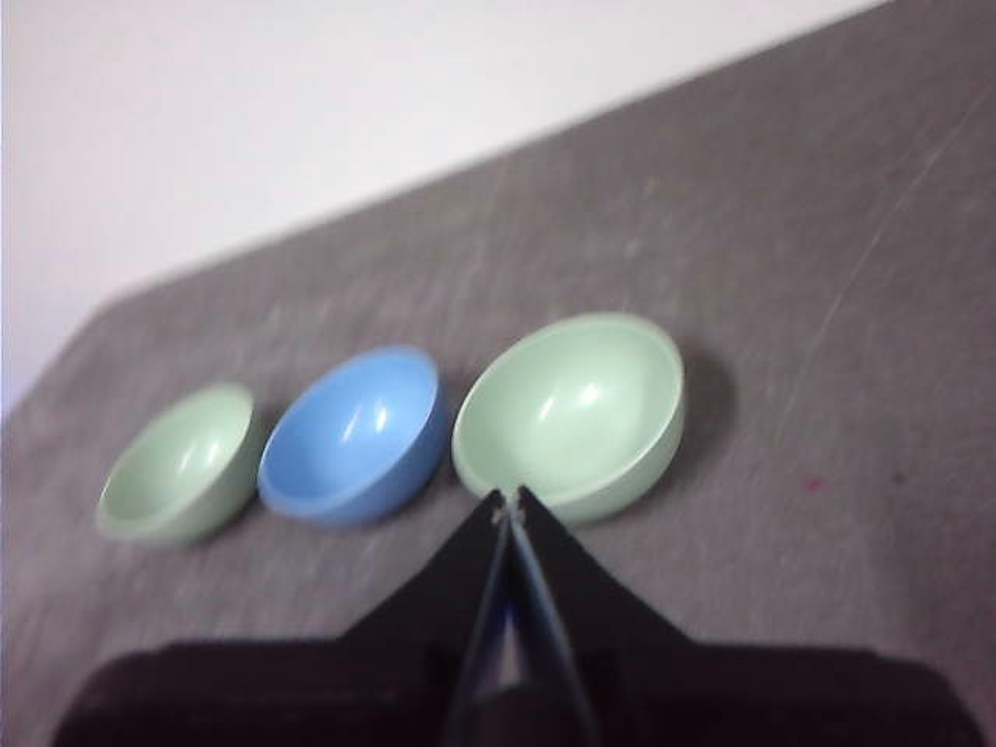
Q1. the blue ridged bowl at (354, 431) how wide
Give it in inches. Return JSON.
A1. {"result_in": 5.1}

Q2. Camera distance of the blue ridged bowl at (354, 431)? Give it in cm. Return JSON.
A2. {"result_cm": 52.2}

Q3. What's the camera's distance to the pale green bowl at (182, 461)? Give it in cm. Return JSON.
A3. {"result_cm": 57.7}

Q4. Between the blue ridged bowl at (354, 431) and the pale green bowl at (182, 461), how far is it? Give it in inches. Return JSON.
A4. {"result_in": 6.5}

